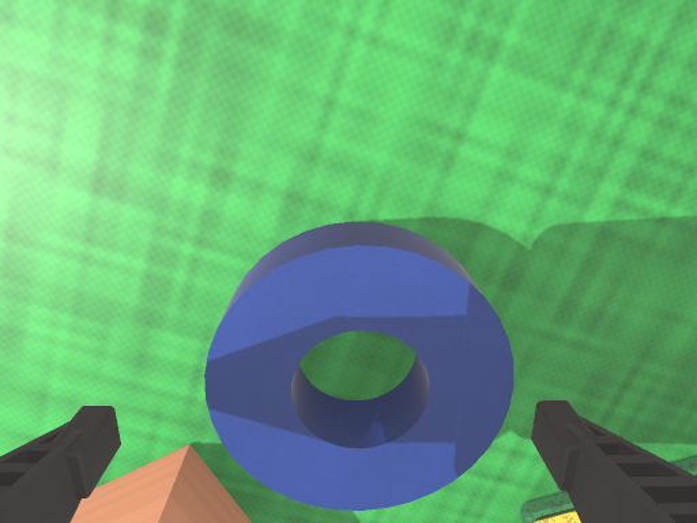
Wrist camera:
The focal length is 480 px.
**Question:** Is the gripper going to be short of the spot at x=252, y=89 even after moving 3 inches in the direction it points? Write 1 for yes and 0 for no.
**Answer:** 0

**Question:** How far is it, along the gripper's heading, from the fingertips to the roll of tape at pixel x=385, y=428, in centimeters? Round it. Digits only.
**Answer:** 2

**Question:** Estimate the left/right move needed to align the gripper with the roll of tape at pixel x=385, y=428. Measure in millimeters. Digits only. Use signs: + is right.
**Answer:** +14

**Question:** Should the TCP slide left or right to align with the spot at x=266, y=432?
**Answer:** left

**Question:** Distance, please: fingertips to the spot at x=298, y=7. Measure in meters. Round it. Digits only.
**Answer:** 0.09

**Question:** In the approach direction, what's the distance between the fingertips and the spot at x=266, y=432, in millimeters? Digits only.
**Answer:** 14

